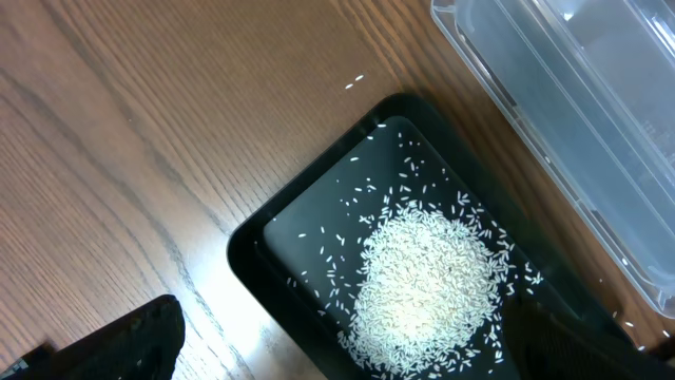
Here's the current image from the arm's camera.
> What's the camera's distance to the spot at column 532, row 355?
The camera is 3.3 inches from the spot at column 532, row 355.
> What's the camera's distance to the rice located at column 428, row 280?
The camera is 11.2 inches from the rice located at column 428, row 280.
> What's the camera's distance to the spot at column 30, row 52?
The camera is 11.5 inches from the spot at column 30, row 52.
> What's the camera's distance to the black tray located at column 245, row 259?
The camera is 11.2 inches from the black tray located at column 245, row 259.
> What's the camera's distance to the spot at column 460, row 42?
The camera is 10.7 inches from the spot at column 460, row 42.
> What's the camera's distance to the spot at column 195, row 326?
The camera is 11.8 inches from the spot at column 195, row 326.
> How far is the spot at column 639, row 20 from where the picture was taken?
I'd estimate 10.6 inches.
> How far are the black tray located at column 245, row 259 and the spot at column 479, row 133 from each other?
Somewhere around 8.6 inches.
